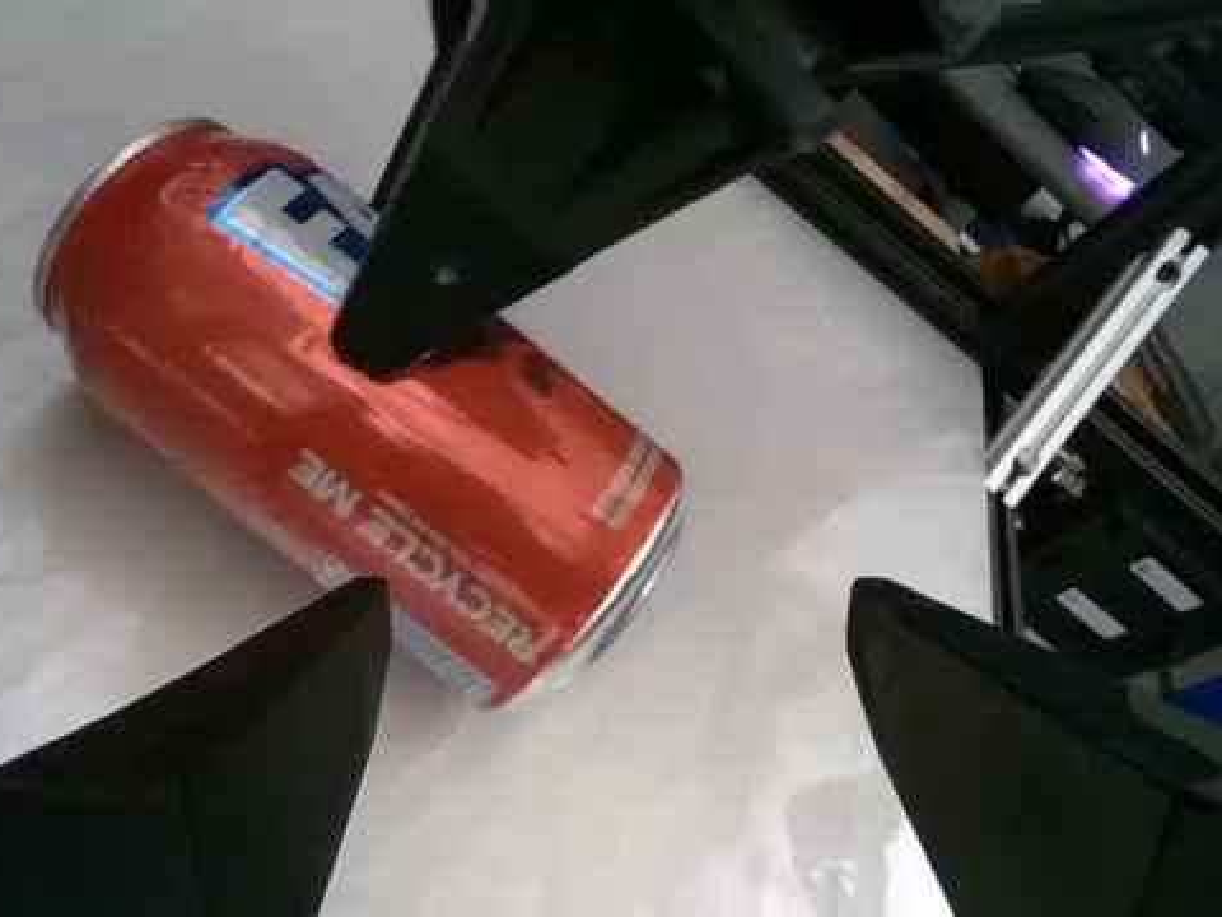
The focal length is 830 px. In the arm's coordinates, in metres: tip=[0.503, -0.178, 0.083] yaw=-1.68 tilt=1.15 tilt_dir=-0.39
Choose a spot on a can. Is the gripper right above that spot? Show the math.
Can: pixel (456, 480)
Spot straight below the gripper: (369, 797)
Error right in the picture ≈ -0.016 m (measured in the arm's xy plane; from this camera angle, the point appears right of the landing spot)
Error up in the picture ≈ 0.030 m
Picture right, in the arm's axes = (cos(yaw), sin(yaw)) = (cos(-1.68), sin(-1.68)) = (-0.109, -0.994)
Picture up, in the arm's axes = (-sin(yaw), cos(yaw)) = (0.994, -0.109)
Move = error right × picture right + error up × picture up = -0.016 × (-0.109, -0.994) + 0.030 × (0.994, -0.109) = (0.032, 0.013) m
New position = tip + move = (0.503, -0.178) + (0.032, 0.013) = (0.535, -0.165) m
Length of the move = √(0.032² + 0.013²) = 0.035 m
Lined up (within 0.02 m)? 0.035 ≥ 0.02, so no
